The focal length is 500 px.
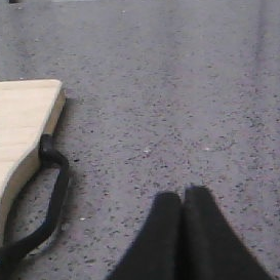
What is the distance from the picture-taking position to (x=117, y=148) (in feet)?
1.068

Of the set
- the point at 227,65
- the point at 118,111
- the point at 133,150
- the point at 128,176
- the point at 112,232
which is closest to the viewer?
the point at 112,232

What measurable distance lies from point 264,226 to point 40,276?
0.107 metres

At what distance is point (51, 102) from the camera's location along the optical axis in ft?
1.149

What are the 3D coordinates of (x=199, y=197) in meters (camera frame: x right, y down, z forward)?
(0.013, 0.012, 0.108)

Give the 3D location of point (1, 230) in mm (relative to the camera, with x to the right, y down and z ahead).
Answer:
(-63, 41, 246)

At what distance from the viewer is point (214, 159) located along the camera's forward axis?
0.996 ft

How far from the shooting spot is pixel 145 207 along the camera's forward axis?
0.269 meters

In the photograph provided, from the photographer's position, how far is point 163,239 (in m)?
0.091

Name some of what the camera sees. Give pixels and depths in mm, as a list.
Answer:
- black handle (62, 192): 275 mm

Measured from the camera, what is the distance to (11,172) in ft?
0.905

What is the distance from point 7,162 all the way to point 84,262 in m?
0.079

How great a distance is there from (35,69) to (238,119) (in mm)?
205

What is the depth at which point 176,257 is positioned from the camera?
8.6cm

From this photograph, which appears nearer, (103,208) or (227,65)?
(103,208)

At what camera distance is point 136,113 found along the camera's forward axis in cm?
36.6

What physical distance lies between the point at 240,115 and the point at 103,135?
98 mm

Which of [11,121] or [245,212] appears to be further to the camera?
[11,121]
